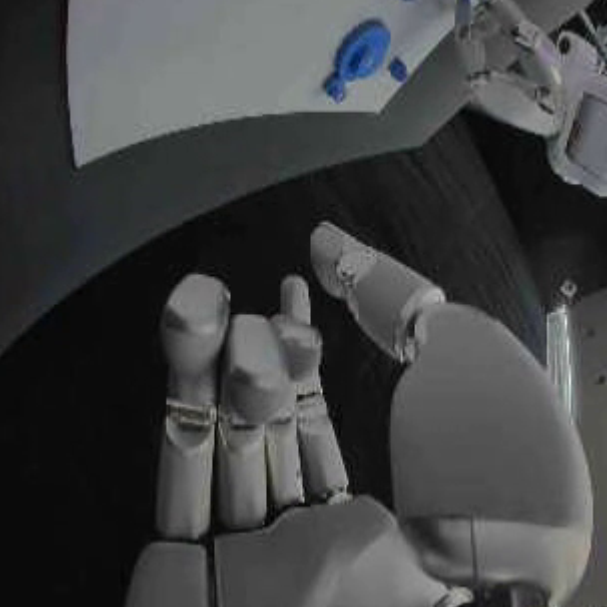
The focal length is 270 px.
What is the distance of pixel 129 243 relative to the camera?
254 millimetres

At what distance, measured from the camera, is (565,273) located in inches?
76.25

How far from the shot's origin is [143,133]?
16.3cm

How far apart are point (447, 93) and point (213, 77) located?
541 mm

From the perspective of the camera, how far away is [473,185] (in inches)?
68.14

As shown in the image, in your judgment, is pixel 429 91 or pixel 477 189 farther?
pixel 477 189

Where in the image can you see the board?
(199,5)

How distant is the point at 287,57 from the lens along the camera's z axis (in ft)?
0.631

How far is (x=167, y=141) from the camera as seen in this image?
19.5 cm

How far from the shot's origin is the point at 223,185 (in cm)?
30.7

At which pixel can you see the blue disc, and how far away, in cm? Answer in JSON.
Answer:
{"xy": [359, 55], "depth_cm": 21.4}

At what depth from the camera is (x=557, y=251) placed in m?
1.930

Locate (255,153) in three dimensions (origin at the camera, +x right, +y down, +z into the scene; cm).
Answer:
(-5.8, -13.9, 29.7)

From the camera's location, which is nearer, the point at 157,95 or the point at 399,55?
the point at 157,95

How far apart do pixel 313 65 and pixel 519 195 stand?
281.4cm

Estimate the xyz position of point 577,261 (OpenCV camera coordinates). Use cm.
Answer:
(275.2, -45.7, 180.5)

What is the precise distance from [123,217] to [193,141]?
0.274 ft

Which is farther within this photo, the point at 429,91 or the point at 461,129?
the point at 461,129

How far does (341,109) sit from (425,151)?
4.258 feet
